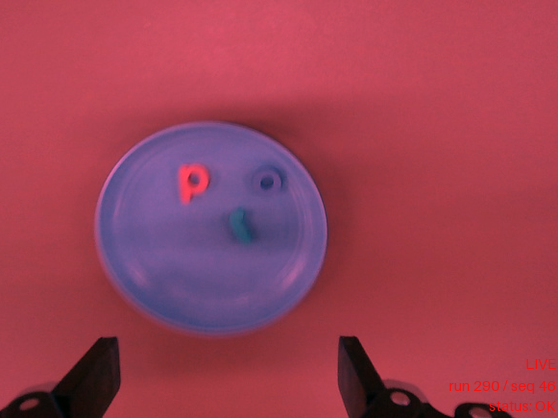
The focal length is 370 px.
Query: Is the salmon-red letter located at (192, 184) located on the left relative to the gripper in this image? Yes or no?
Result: Yes.
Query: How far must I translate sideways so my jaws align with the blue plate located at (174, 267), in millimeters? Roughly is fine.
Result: Probably 64 mm left.
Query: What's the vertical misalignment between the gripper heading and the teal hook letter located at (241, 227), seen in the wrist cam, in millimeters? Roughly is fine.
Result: Offset is 27 mm up.
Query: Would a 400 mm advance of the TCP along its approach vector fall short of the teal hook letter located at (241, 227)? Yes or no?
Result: No.
